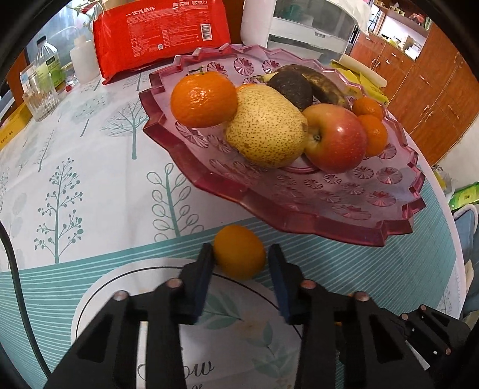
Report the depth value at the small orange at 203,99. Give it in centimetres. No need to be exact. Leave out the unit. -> 10
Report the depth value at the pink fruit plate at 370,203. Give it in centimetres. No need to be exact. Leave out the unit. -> 11
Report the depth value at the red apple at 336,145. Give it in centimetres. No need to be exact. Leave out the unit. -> 13
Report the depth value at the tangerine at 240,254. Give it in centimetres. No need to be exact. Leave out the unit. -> 11
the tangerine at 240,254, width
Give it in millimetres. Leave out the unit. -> 30
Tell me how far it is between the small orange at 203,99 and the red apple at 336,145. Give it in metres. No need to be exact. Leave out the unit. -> 0.11
